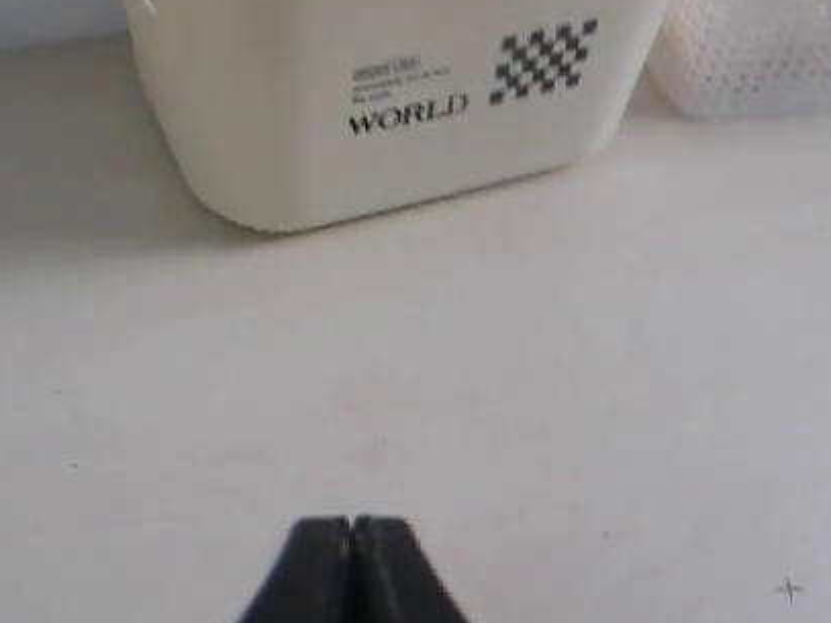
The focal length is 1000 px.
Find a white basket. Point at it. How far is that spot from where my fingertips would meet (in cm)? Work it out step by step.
Where the fingertips would meet: at (366, 589), depth: about 12.0 cm
White basket: at (321, 82), depth: about 38.8 cm
Forward = object depth - fingertip depth = 38.8 - 12.0 = 26.8 cm
Right of the fingertips: about -1.3 cm
Down from the fingertips: about -12.4 cm
Straight-line distance = sqrt(forward^2 + right^2 + down^2) = sqrt(26.8^2 + (-1.3)^2 + (-12.4)^2) = 29.6 cm
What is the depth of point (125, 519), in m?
0.368
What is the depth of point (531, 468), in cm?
38.8
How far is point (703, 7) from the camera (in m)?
0.466
